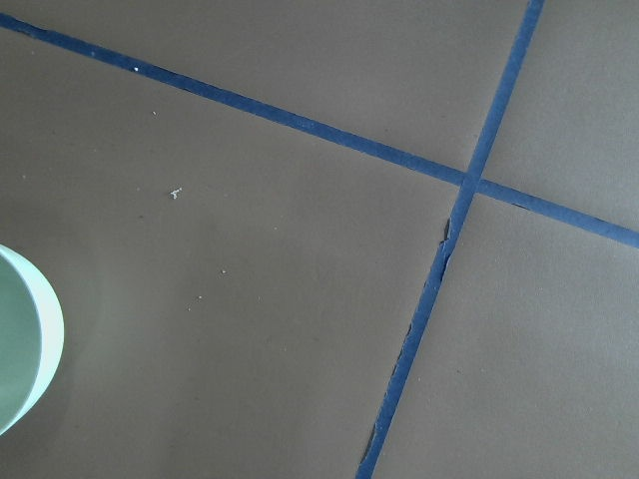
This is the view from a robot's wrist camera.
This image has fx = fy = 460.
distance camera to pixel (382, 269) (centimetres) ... 31.9
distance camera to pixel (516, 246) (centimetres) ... 31.5
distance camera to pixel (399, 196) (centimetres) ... 32.1
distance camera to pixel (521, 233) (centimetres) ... 31.5
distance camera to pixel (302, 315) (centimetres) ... 32.2
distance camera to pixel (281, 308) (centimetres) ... 32.3
